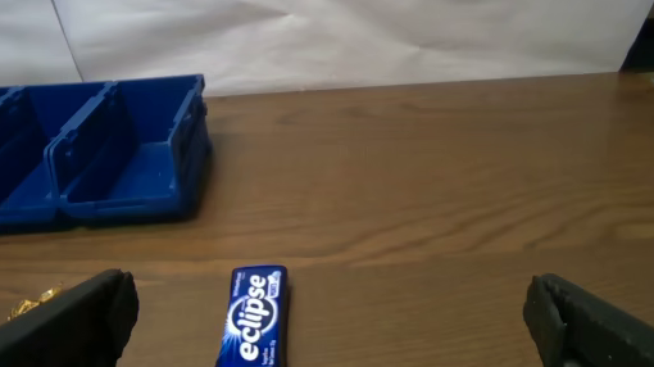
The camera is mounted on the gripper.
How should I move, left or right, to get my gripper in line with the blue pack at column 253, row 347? left
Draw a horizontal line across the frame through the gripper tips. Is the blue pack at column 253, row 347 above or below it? below
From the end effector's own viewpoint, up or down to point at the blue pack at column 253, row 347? down
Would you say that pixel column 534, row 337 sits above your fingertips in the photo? no
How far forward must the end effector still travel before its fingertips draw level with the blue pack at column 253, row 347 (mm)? 87
